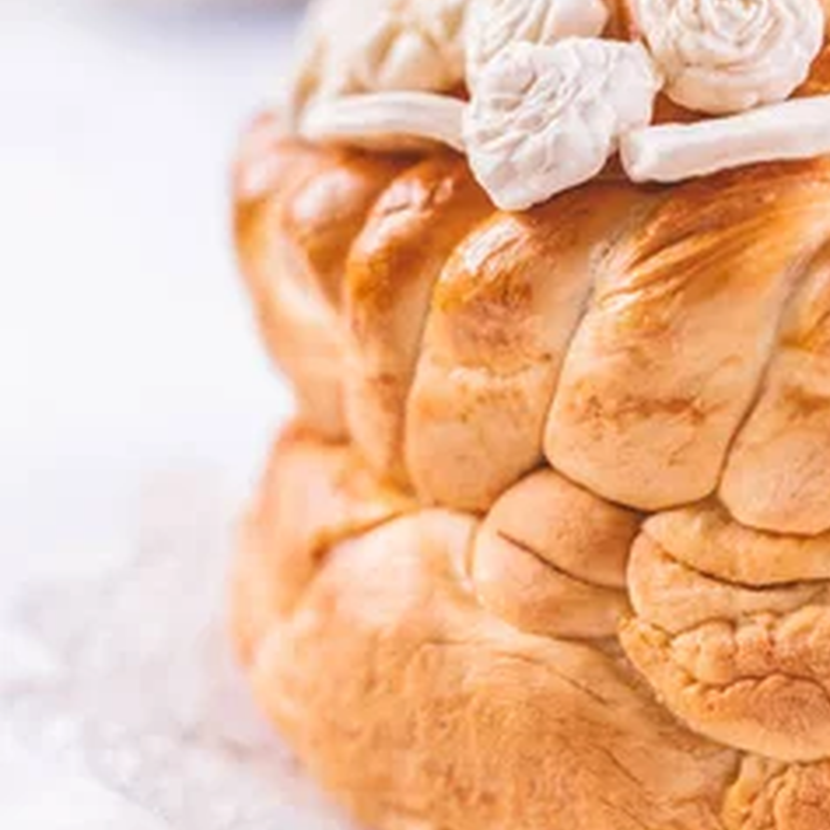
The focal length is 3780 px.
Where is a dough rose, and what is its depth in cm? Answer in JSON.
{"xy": [555, 117], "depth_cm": 68.5}
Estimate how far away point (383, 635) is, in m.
0.725
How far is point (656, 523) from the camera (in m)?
0.684
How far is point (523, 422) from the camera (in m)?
0.698
